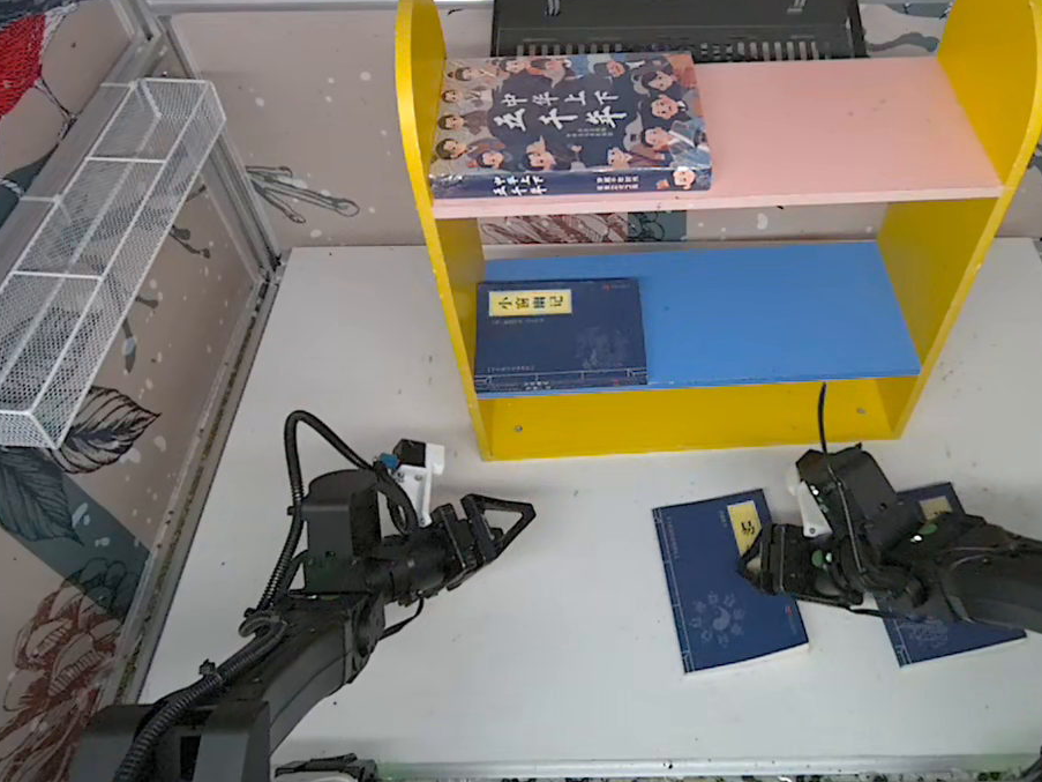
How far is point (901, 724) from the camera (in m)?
0.82
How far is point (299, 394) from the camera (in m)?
1.07
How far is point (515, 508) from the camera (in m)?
0.83
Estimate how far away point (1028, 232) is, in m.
1.24
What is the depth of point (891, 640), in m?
0.86
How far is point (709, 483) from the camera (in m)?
0.98
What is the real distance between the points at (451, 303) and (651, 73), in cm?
28.5
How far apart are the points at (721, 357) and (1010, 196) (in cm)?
32.5
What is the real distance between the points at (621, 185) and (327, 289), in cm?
67.4
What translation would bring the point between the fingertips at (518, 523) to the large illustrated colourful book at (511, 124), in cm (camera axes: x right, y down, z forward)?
1.0, -38.0, -13.4
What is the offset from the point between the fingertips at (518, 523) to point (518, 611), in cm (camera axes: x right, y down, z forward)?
-0.3, 9.8, 2.2
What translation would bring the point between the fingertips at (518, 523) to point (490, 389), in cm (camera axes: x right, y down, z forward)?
-3.3, -13.6, 2.7
